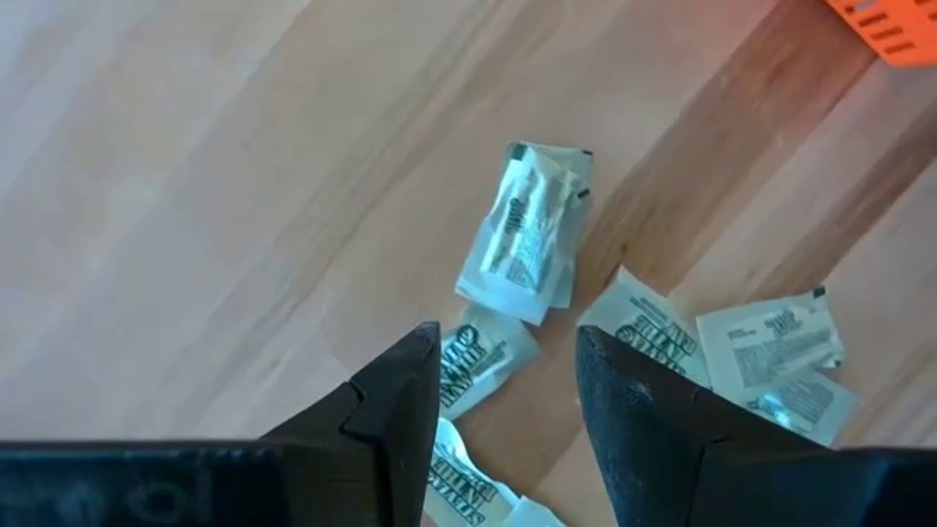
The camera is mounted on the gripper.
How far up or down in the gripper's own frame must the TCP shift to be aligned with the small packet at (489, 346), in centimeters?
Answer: 3.6 cm down
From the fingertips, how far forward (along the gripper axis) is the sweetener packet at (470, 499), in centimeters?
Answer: about 5.3 cm
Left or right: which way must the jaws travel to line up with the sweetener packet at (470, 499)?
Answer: left
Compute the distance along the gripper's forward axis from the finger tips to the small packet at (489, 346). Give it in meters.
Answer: about 0.067 m
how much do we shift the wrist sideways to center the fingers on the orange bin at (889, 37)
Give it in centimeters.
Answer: 13.9 cm right
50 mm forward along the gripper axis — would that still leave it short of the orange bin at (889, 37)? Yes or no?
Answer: yes
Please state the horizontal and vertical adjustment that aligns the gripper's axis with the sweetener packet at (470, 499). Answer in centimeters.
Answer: 1.1 cm left, then 9.9 cm down
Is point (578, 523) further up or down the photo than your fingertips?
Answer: down
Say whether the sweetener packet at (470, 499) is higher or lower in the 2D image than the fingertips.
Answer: lower
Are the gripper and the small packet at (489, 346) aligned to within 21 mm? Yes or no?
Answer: no
